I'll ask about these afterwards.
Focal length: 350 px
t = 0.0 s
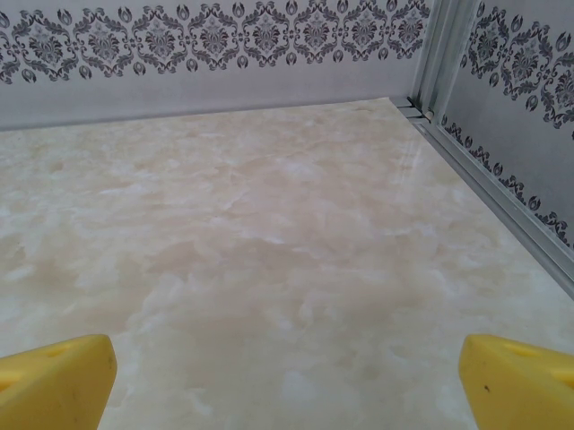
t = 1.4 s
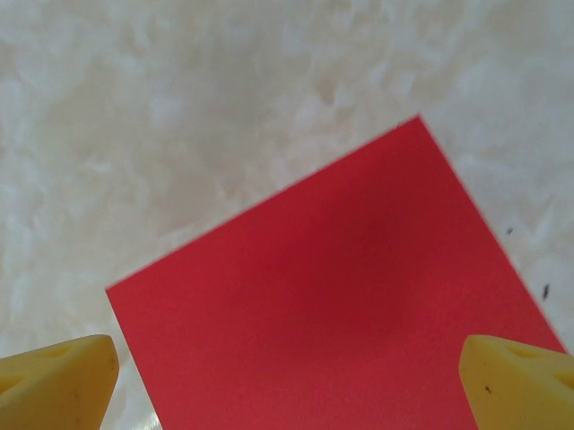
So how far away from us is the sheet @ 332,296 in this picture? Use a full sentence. Along the camera's viewing axis, the sheet @ 332,296 is 17.2 cm out.
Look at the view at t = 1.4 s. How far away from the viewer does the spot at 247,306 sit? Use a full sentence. Relative to the camera, the spot at 247,306 sits at a depth of 17.8 cm.
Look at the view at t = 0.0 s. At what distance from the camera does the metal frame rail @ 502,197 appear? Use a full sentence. The estimated depth of the metal frame rail @ 502,197 from the camera is 38.6 cm.
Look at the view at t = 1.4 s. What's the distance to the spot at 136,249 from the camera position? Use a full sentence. The spot at 136,249 has a depth from the camera of 18.9 cm.
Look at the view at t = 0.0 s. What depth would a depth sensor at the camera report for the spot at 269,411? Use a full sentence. The spot at 269,411 has a depth from the camera of 21.1 cm.
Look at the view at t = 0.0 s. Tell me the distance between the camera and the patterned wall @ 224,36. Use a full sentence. The patterned wall @ 224,36 appears at a camera distance of 45.3 cm.
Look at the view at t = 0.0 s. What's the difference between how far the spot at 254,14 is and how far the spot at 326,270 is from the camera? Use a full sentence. Measured from the camera, the spot at 254,14 sits behind the spot at 326,270 by 15.3 cm.
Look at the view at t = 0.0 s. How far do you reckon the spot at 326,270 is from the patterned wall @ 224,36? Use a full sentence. The distance of the spot at 326,270 from the patterned wall @ 224,36 is about 34.3 cm.
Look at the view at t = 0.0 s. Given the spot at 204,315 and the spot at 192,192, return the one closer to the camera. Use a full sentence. Looking at the spot at 204,315 and the spot at 192,192, the camera sits closer to the spot at 204,315.
